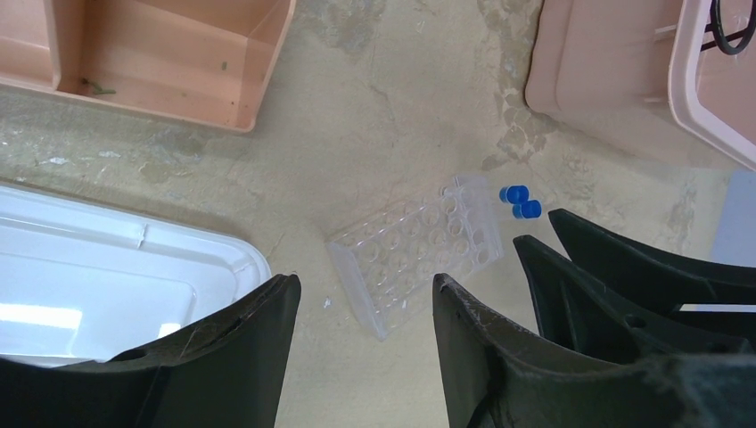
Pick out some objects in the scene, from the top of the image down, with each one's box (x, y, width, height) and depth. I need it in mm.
1. pink plastic bin: [525, 0, 231, 169]; 260 mm
2. pink plastic bin: [0, 0, 296, 132]; 224 mm
3. white plastic tray: [668, 0, 88, 170]; 249 mm
4. white plastic tray: [327, 175, 177, 166]; 308 mm
5. white plastic tray: [0, 185, 271, 181]; 206 mm
6. blue cap: [499, 185, 31, 19]; 256 mm

